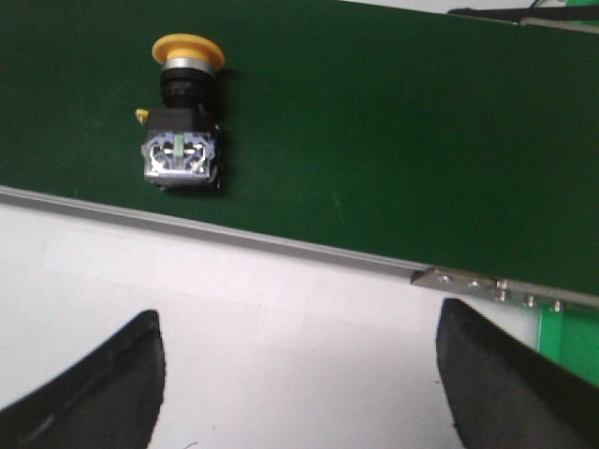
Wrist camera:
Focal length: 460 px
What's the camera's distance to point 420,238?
0.248m
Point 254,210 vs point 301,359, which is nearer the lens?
Point 254,210
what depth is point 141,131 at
0.267m
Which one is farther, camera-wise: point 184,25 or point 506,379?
Point 184,25
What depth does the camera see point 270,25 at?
0.280m
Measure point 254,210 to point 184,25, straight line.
0.124m
